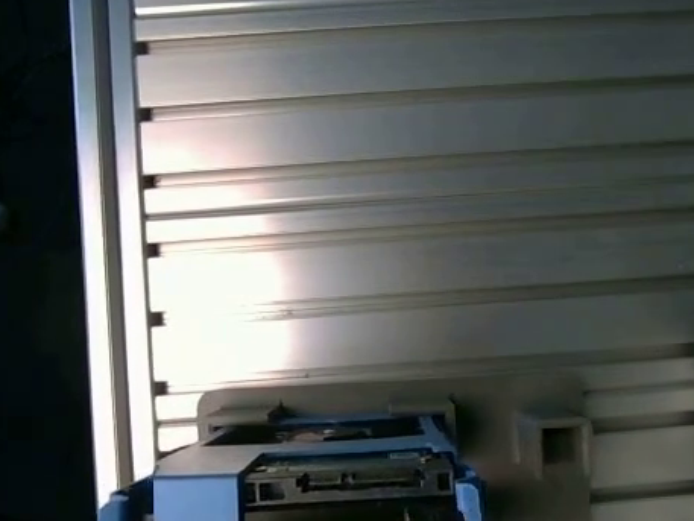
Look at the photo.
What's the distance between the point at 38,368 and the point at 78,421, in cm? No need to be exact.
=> 13 centimetres.
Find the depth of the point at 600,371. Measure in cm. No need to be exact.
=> 33 centimetres.
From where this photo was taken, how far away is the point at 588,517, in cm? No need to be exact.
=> 32 centimetres.
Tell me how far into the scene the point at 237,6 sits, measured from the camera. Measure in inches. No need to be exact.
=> 15 inches.
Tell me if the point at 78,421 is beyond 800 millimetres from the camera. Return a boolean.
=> True
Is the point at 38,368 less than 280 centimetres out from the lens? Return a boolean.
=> True
